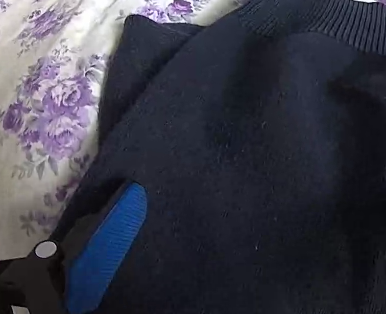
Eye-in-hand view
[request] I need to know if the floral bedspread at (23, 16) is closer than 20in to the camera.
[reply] yes
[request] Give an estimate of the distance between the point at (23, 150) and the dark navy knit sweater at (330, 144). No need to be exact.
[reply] That's roughly 6in.
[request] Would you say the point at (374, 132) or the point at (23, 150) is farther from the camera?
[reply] That's the point at (23, 150).
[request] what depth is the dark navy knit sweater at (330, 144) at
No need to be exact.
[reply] 5in, roughly.
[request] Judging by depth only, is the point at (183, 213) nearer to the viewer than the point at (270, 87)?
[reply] yes
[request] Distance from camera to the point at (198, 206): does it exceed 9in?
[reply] no
